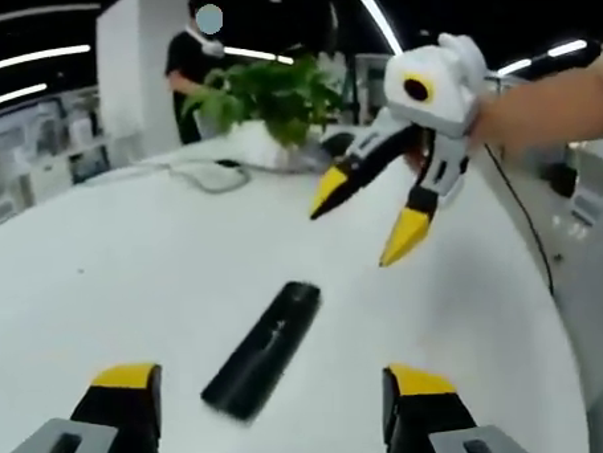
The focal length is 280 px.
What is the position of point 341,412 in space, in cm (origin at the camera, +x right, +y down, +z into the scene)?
(3.0, 12.7, 16.1)

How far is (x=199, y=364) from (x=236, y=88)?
1.890ft

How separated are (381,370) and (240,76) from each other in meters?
0.643

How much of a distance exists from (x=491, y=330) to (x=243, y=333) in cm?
23.6

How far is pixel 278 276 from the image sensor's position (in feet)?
0.998

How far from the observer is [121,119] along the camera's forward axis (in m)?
2.459

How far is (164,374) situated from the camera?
18.1cm

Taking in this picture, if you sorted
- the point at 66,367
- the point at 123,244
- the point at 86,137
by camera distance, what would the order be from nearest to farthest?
1. the point at 66,367
2. the point at 123,244
3. the point at 86,137

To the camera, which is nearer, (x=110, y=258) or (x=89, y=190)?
(x=110, y=258)

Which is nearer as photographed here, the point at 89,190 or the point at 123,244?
the point at 123,244

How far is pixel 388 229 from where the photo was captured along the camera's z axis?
0.399 metres

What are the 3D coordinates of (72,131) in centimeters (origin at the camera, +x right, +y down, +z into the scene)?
(-240.0, -103.0, 210.9)

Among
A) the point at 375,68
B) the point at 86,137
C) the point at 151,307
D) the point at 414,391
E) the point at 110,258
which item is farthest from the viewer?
the point at 375,68

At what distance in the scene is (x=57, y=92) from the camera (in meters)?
2.378

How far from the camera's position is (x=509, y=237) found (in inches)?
14.53

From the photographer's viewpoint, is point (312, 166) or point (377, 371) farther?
point (312, 166)

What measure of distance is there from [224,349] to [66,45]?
4510 millimetres

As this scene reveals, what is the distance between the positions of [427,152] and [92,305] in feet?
1.273

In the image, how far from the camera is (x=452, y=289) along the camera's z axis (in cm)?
27.3

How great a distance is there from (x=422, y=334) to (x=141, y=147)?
3.032 m

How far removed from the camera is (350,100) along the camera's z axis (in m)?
1.793

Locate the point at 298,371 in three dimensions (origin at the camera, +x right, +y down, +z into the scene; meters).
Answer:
(0.000, 0.111, 0.194)

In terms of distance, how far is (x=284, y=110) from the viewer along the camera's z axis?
580 millimetres
